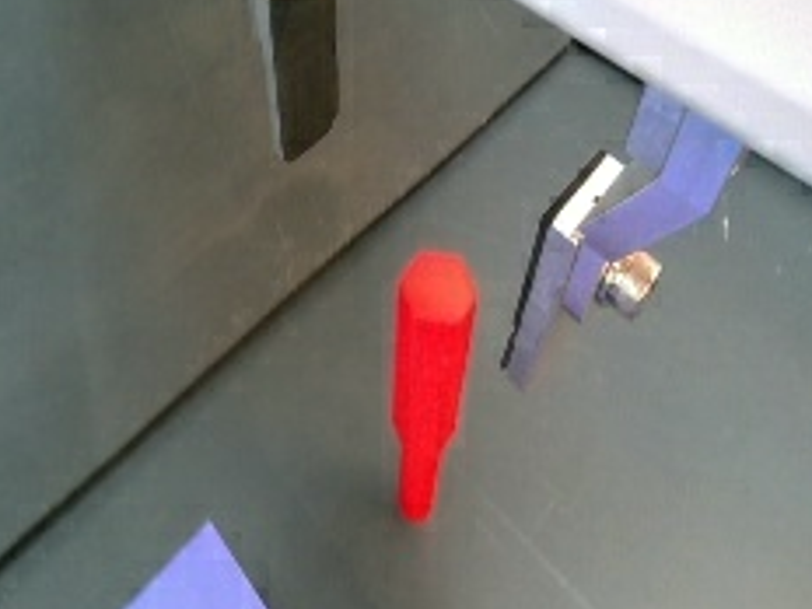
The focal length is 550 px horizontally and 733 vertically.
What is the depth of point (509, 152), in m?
0.341
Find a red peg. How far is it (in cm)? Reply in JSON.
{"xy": [439, 295], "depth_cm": 15.2}
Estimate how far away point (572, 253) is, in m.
0.109
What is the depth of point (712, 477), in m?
0.236
